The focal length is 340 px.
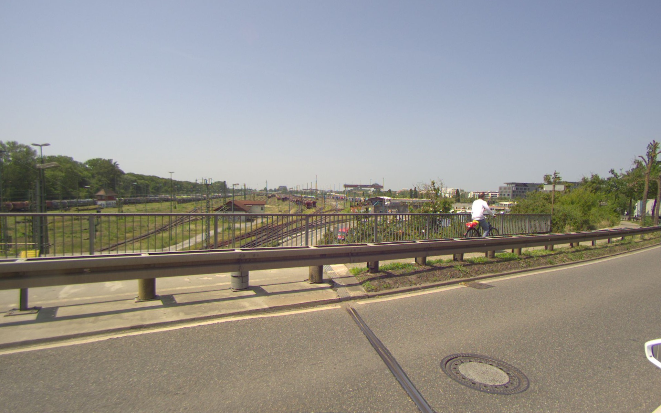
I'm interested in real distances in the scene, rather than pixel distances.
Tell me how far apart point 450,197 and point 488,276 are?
14.0 m

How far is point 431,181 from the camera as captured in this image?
21112 millimetres

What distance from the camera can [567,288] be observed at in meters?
6.47

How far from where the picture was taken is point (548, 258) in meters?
9.42

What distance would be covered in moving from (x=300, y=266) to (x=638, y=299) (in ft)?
19.2

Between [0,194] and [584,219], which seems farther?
[0,194]

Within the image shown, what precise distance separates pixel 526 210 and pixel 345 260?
12889 mm

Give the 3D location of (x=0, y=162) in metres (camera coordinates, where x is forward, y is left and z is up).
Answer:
(45.91, 45.02, 5.99)

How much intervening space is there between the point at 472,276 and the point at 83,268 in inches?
272

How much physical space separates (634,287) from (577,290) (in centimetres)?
147

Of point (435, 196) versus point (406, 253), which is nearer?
point (406, 253)

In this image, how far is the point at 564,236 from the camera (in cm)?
1089

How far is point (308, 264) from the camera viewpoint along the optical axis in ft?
18.7

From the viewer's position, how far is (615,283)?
6.96m

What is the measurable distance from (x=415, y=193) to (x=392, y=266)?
14437 millimetres

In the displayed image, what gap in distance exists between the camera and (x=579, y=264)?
30.9ft

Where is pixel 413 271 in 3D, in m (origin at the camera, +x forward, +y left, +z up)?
(6.98, -1.65, -1.24)

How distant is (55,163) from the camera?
46.6ft

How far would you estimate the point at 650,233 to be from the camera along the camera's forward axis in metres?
18.2

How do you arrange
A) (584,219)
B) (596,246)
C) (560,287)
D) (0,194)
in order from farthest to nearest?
(0,194), (584,219), (596,246), (560,287)

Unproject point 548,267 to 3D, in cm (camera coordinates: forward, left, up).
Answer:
(880, -559, -145)

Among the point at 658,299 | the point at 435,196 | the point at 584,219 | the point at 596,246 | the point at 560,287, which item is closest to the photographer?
the point at 658,299

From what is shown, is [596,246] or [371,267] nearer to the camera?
[371,267]
